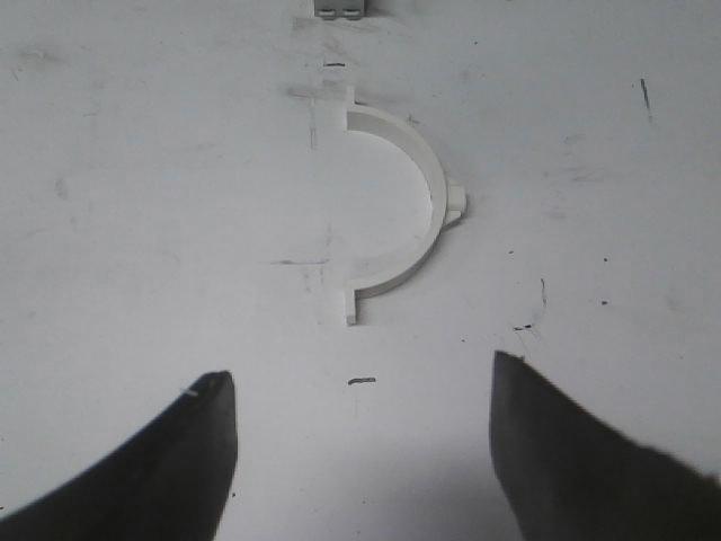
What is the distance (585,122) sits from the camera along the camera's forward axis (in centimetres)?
37.2

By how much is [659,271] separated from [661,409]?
0.082m

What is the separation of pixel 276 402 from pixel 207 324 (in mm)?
61

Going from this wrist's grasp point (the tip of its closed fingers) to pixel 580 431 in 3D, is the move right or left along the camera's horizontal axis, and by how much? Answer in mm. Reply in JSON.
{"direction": "right", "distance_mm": 31}

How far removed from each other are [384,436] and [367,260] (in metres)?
0.102

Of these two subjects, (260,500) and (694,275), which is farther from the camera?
(694,275)

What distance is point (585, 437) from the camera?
8.4 cm

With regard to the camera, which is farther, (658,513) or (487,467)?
(487,467)

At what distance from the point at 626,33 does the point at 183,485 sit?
428 mm

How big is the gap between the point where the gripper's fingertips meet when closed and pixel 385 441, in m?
0.196

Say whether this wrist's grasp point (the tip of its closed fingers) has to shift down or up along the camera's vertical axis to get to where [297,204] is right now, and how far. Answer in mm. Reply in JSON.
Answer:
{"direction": "up", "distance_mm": 65}

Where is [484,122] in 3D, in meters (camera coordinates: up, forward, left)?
(0.090, 0.371, -0.085)

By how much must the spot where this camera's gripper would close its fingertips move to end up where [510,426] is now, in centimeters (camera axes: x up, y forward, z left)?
(0.0, -1.1, -2.6)

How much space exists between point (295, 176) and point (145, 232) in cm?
9.8

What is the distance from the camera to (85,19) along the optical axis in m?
0.396

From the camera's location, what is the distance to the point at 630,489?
7.0 cm

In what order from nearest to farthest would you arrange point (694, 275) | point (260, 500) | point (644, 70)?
point (260, 500), point (694, 275), point (644, 70)

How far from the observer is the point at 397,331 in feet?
1.053

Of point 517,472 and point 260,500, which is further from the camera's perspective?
point 260,500

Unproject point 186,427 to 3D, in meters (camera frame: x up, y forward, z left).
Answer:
(-0.027, 0.089, 0.027)

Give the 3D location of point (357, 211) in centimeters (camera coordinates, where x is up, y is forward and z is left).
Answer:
(2.9, 34.8, 0.0)

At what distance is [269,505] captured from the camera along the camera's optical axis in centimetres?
28.9

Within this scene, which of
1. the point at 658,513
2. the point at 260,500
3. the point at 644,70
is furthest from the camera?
the point at 644,70

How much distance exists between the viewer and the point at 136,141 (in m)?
0.362

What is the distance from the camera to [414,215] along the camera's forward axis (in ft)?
1.140

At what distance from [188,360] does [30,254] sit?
118mm

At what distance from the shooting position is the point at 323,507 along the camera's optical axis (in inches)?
11.36
